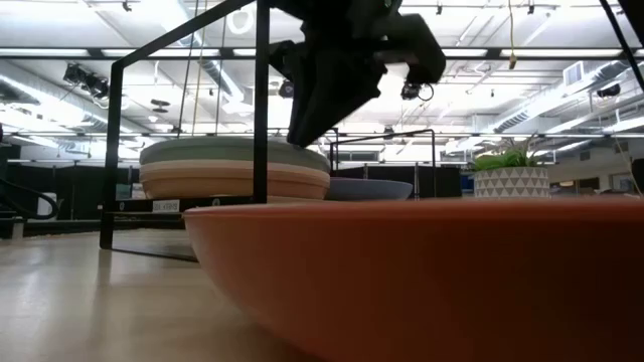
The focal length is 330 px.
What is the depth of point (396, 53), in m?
0.23
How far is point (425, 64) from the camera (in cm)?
21.9
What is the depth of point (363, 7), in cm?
25.6
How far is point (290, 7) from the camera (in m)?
0.26
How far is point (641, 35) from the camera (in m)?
0.38
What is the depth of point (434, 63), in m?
0.22
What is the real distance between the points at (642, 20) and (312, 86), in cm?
39.6
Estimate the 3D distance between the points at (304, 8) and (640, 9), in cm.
39.5
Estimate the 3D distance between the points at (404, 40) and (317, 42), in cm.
11.0
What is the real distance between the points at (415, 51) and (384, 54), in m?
0.04
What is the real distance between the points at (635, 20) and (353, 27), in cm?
36.7
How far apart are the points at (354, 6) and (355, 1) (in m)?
0.004
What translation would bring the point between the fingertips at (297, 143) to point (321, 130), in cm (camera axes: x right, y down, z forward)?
2.0, -1.0, -0.4
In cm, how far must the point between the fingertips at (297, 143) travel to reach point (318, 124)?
2.5
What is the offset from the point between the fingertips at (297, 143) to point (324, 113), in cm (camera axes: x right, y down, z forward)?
2.3, -2.3, -1.0
